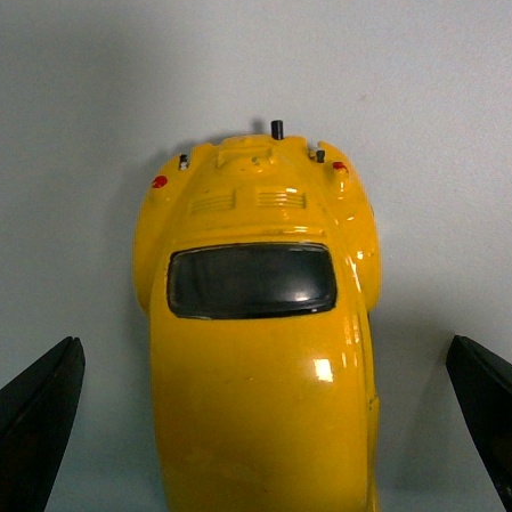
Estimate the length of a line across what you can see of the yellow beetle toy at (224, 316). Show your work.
Physical size ≈ 3.7 cm
Endpoints: (147, 316), (368, 316)
Size in the image = 368 - 147 = 221 px
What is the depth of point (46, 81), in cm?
10.0
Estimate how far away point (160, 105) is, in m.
0.10
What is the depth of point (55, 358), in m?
0.09
